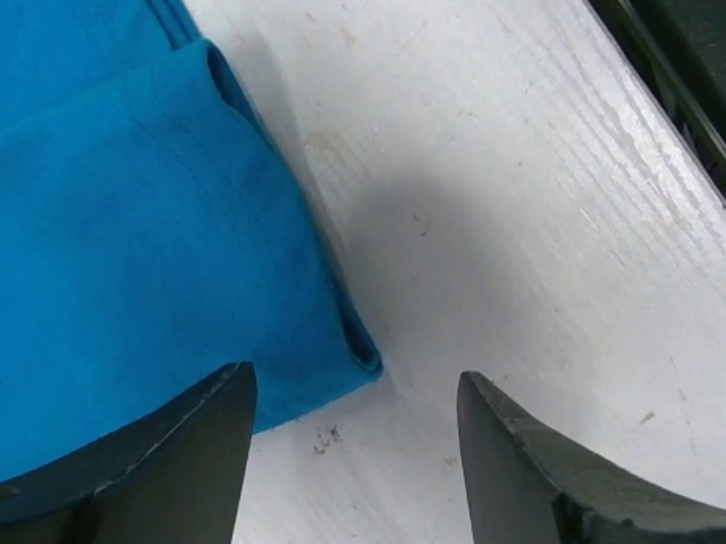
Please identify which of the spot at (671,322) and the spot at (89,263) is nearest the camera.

the spot at (671,322)

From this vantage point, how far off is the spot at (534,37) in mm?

144 mm

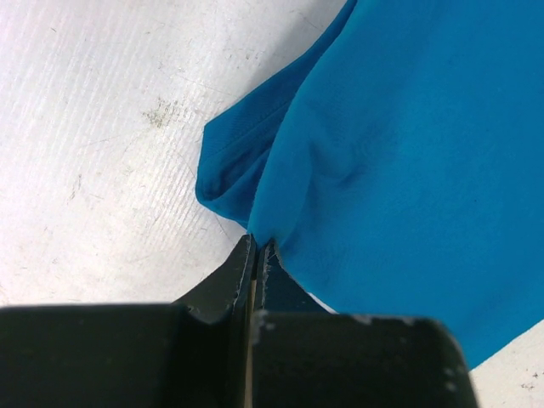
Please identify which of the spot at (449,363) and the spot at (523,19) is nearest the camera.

the spot at (449,363)

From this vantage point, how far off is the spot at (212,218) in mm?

201 mm

